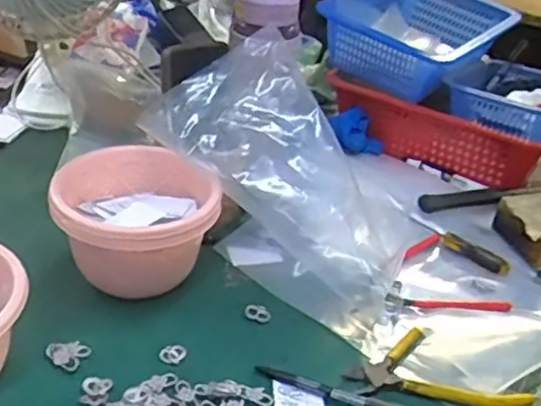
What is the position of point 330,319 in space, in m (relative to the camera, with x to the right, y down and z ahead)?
(0.057, 0.110, 0.637)

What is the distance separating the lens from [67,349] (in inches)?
21.68

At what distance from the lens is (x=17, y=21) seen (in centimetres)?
82.4

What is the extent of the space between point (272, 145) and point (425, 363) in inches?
9.47

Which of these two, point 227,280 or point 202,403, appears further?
point 227,280

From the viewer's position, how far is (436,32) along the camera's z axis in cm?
106.9

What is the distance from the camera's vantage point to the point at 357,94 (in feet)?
2.95

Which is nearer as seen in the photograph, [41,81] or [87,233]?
[87,233]

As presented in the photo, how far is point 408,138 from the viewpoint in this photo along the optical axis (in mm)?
900

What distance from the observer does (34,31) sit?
0.83 m

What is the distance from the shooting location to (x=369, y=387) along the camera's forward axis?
0.55m

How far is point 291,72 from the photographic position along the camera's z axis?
67.6 cm

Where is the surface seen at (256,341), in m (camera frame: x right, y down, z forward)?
(-0.013, 0.122, 0.593)

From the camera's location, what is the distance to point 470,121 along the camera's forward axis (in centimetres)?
84.3

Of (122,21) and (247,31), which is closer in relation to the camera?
(247,31)

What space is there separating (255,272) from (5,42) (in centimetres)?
57.2

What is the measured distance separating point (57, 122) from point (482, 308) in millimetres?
597

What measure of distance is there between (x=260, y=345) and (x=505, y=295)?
0.27m

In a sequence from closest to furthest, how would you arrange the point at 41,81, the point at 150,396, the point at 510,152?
the point at 150,396, the point at 510,152, the point at 41,81

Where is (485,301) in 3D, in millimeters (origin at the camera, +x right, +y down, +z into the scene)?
(214, 97, 677)

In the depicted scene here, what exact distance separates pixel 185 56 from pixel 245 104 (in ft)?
0.28

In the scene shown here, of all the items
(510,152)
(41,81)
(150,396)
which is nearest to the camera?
(150,396)

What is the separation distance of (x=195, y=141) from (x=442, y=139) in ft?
1.27
